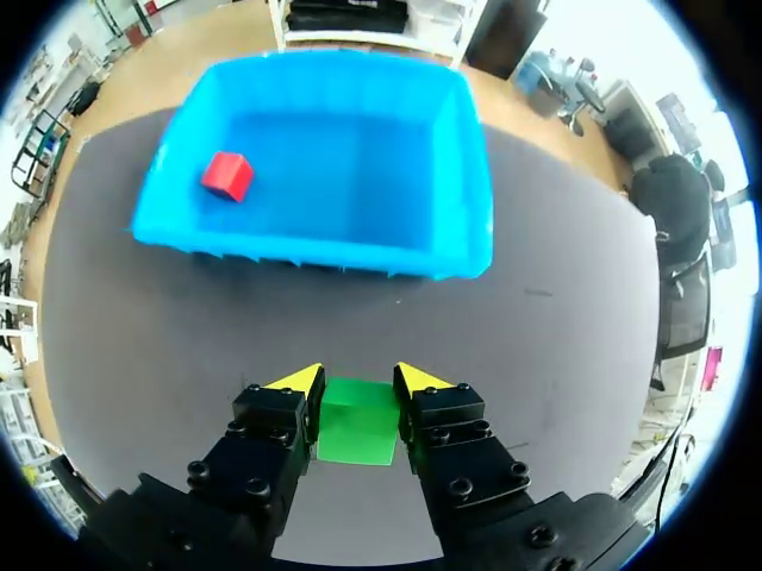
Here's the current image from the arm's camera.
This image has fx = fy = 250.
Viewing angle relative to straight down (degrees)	9 degrees
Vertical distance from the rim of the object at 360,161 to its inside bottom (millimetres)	69 millimeters
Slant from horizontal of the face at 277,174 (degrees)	1 degree
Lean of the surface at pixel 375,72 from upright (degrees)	4 degrees
